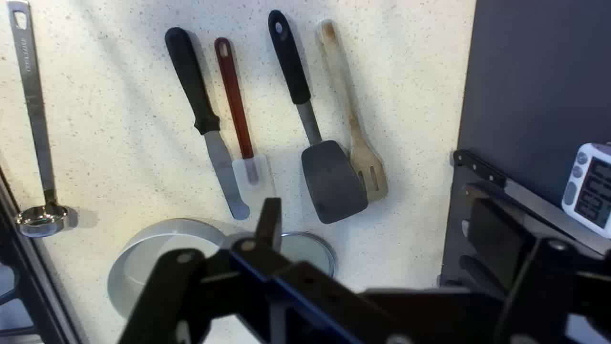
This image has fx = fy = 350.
Between the spot at pixel (99, 202) and the spot at pixel (166, 23), the one lying at greater depth is the spot at pixel (99, 202).
Of the spot at pixel (568, 60) and the spot at pixel (395, 256), nearest the camera position is the spot at pixel (568, 60).
The camera depth at the spot at pixel (300, 160) is 52 cm.
The spot at pixel (485, 75) has a depth from the camera of 49 cm.
The range from the camera to the spot at pixel (512, 144) is 47 cm.
